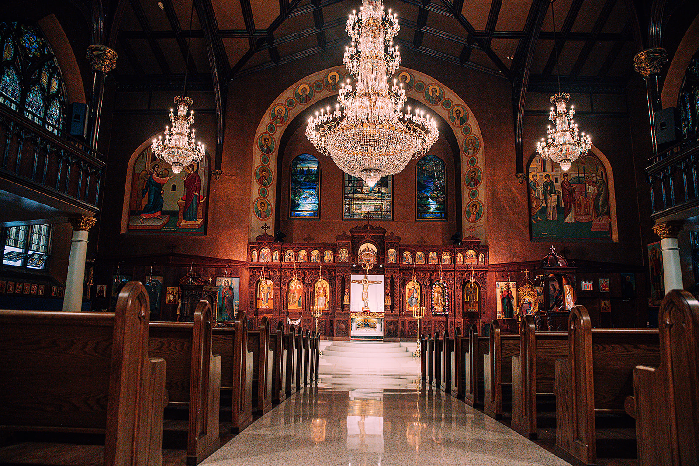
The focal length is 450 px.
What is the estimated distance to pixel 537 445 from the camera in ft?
13.5

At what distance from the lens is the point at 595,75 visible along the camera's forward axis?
1599 centimetres

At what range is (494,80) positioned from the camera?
16469mm

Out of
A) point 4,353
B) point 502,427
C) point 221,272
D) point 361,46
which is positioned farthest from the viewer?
point 221,272

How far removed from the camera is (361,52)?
948 centimetres

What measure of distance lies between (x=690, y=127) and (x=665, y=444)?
14047mm

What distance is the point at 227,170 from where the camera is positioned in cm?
1584

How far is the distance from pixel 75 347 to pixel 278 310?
12957 mm

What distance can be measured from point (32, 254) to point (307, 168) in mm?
9602

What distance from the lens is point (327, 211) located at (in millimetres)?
17719

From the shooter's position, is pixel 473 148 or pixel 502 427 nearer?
pixel 502 427

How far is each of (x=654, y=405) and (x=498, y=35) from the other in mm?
14218

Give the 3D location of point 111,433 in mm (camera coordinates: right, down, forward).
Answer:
(-1250, 1052, 2359)

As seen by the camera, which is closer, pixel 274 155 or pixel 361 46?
pixel 361 46

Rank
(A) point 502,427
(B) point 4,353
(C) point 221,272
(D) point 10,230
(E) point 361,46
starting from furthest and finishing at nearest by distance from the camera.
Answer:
(C) point 221,272 > (D) point 10,230 > (E) point 361,46 > (A) point 502,427 > (B) point 4,353

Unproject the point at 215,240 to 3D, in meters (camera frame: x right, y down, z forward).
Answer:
(-4.60, 0.26, 15.47)

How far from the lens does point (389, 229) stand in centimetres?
1747

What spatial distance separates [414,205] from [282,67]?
7.27m

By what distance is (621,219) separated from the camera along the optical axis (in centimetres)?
1542

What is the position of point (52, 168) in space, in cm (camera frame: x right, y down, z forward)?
(-559, -121, 845)

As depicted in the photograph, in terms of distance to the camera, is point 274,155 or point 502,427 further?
point 274,155

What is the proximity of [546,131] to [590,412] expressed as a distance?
14545 millimetres

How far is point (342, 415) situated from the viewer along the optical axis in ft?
17.9
